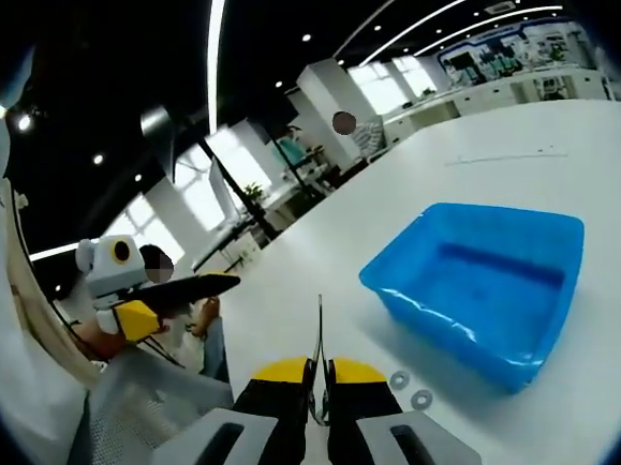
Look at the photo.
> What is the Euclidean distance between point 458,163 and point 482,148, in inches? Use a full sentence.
Between point 458,163 and point 482,148, the distance is 3.4 in.
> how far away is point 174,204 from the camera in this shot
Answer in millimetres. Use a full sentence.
The range from the camera to point 174,204 is 3700 mm.
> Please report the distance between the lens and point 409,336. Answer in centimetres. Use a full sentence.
Looking through the camera, point 409,336 is about 16.7 cm away.
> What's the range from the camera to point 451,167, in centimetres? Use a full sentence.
Measured from the camera, point 451,167 is 40.0 cm away.
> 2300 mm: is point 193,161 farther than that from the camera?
yes
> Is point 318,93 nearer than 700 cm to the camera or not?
yes
